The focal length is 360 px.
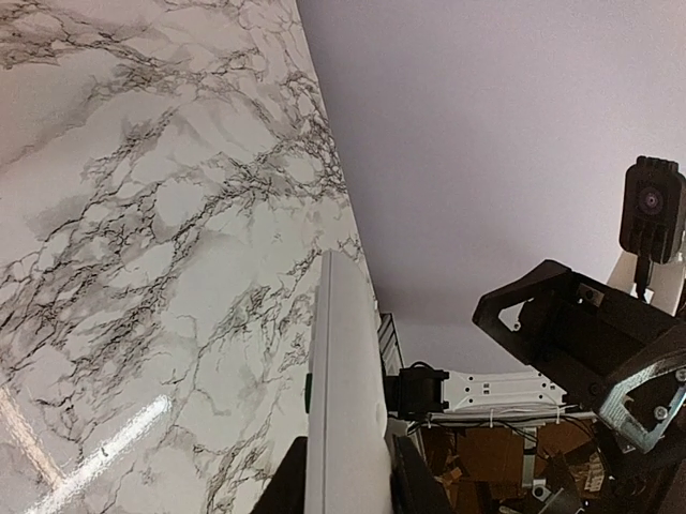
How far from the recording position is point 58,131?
0.647 feet

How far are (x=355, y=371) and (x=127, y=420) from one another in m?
0.24

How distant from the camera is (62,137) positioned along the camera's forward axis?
0.660ft

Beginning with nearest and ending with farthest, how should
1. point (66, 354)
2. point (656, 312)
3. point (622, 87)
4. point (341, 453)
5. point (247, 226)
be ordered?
point (341, 453)
point (656, 312)
point (66, 354)
point (247, 226)
point (622, 87)

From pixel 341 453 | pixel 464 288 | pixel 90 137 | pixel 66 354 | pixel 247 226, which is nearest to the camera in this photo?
pixel 341 453

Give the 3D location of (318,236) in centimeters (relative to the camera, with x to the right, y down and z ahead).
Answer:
(-4.7, -4.3, 54.4)

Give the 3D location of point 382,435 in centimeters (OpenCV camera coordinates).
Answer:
(0.8, 4.1, 7.9)

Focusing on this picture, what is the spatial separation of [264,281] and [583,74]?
61.8 centimetres

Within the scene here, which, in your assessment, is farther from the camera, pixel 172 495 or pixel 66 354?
pixel 172 495

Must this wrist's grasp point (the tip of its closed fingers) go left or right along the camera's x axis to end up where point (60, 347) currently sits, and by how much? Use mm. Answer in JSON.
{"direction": "left", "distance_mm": 200}

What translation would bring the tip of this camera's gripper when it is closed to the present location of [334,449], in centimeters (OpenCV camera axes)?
(-0.4, -1.4, -2.4)

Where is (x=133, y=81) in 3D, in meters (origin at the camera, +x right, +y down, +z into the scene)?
(-0.197, -0.166, 0.261)

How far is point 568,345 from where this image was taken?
7.57 inches

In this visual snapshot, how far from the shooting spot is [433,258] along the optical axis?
2.293 feet

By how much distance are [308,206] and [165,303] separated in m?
0.29

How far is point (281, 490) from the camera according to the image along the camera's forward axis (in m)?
0.07

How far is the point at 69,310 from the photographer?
20.1cm

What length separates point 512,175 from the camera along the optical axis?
590 mm

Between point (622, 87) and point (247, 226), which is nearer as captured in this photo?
point (247, 226)

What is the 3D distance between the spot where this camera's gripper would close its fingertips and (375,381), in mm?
22

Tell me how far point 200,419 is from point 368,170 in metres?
0.54

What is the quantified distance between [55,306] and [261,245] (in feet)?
0.83

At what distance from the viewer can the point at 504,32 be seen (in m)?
0.51

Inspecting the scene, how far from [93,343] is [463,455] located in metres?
2.71

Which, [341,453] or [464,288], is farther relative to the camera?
[464,288]

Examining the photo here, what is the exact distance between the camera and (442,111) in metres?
0.60

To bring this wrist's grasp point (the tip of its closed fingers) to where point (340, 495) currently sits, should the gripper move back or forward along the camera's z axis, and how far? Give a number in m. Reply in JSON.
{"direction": "back", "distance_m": 0.033}
